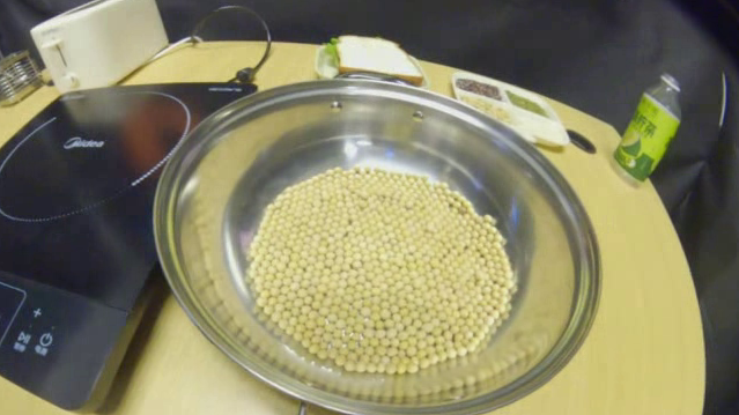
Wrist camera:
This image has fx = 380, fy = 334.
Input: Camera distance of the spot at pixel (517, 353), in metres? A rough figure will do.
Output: 0.19
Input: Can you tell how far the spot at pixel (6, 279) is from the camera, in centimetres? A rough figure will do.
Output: 14
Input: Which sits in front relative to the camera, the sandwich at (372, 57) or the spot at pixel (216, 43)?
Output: sandwich at (372, 57)
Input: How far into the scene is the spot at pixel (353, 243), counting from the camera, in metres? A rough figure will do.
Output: 0.26
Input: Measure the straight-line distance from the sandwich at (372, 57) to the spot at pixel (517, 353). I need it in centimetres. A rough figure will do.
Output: 45
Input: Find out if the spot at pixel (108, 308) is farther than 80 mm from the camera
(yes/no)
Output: yes
